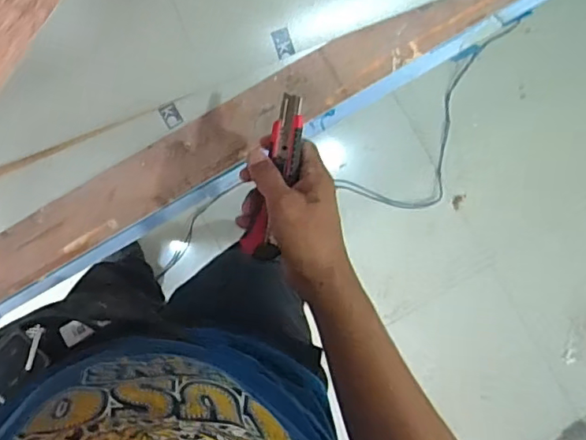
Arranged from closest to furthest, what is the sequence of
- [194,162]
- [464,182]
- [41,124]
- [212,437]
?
[212,437]
[41,124]
[194,162]
[464,182]

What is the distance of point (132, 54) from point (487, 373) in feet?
4.711

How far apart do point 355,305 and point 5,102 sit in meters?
0.393

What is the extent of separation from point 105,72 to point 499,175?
1285 mm

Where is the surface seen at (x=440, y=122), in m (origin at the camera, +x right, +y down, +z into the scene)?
(0.386, -0.278, 1.537)

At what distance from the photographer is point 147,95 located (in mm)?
557

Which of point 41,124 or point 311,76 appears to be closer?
point 41,124

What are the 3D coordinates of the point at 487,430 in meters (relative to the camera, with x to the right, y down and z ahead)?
(0.497, 0.546, 1.669)

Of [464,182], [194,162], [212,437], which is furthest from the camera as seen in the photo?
[464,182]

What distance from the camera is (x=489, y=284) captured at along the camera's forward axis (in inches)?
65.18

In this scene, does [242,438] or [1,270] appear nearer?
[242,438]

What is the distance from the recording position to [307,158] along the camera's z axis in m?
0.504

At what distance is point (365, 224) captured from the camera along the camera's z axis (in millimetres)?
1597

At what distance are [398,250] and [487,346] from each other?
0.353 m

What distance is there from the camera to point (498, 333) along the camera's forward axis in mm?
1673

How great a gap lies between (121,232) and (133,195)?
0.149 ft

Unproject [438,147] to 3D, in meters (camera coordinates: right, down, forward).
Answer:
(0.378, -0.210, 1.543)

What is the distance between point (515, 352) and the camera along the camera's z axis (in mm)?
1686

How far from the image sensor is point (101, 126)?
0.555 m

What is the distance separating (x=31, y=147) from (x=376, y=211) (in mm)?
1168

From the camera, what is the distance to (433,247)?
1.604 m

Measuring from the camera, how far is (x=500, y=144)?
1.565 meters

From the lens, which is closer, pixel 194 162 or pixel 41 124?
pixel 41 124
